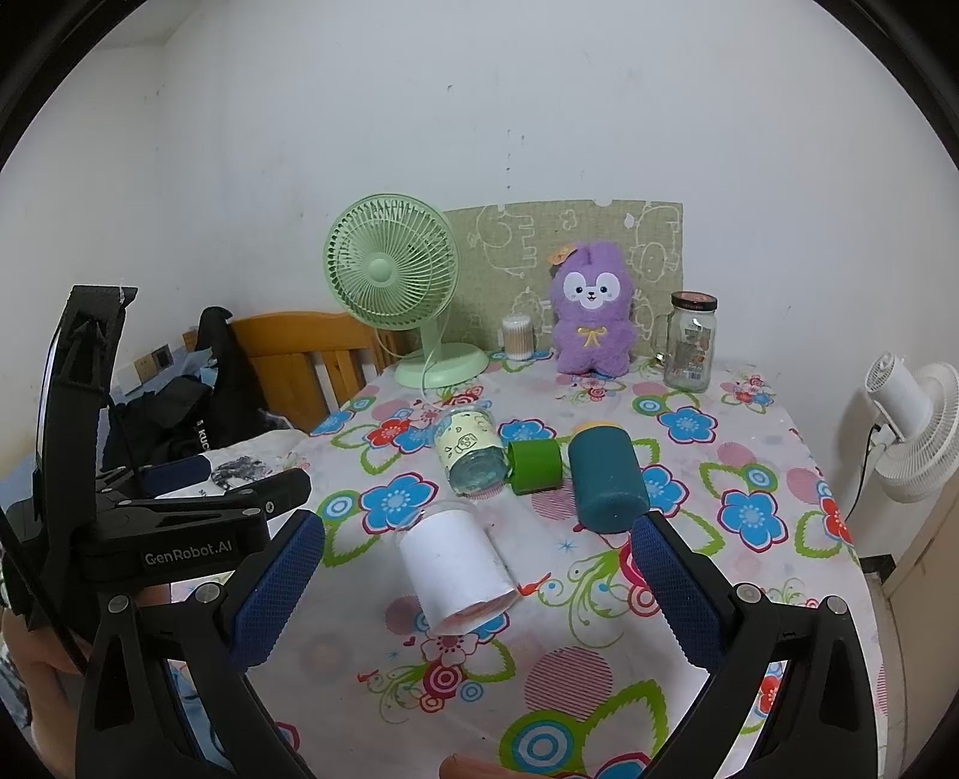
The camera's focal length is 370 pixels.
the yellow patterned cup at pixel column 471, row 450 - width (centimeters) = 6
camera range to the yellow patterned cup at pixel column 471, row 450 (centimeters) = 35
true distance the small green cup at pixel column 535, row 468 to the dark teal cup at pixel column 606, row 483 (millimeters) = 76
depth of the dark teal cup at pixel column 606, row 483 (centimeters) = 29
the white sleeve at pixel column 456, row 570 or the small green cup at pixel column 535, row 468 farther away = small green cup
